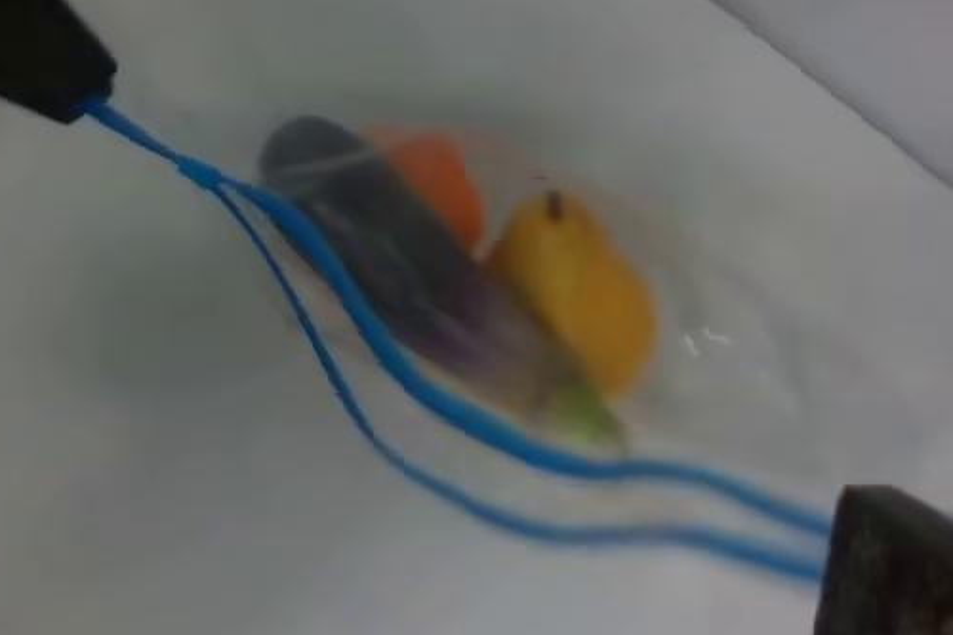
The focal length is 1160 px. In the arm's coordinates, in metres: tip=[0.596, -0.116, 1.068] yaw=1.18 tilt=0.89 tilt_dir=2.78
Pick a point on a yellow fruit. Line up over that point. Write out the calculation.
Yellow fruit: pixel (572, 292)
Where the gripper would land: below the image
Offset right in the image ≈ 0.084 m
Offset up in the image ≈ 0.170 m
Image right, in the arm's axes = (cos(yaw), sin(yaw)) = (cos(1.18), sin(1.18)) = (0.381, 0.925)
Image up, in the arm's axes = (-sin(yaw), cos(yaw)) = (-0.925, 0.381)
Move = offset right × image right + offset up × image up = 0.084 × (0.381, 0.925) + 0.170 × (-0.925, 0.381) = (-0.125, 0.142) m
Goal = tip + move = (0.596, -0.116) + (-0.125, 0.142) = (0.471, 0.026) m
Distance to move = √((-0.125)² + 0.142²) = 0.189 m
Lined up before moving (within 0.02 m)? 0.189 ≥ 0.02, so no
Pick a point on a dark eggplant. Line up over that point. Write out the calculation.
Dark eggplant: pixel (382, 243)
Where the gripper would land: below the image
Offset right in the image ≈ 0.012 m
Offset up in the image ≈ 0.192 m
Image right, in the arm's axes = (cos(yaw), sin(yaw)) = (cos(1.18), sin(1.18)) = (0.381, 0.925)
Image up, in the arm's axes = (-sin(yaw), cos(yaw)) = (-0.925, 0.381)
Move = offset right × image right + offset up × image up = 0.012 × (0.381, 0.925) + 0.192 × (-0.925, 0.381) = (-0.173, 0.084) m
Goal = tip + move = (0.596, -0.116) + (-0.173, 0.084) = (0.423, -0.032) m
Distance to move = √((-0.173)² + 0.084²) = 0.192 m
Lined up before moving (within 0.02 m)? 0.192 ≥ 0.02, so no
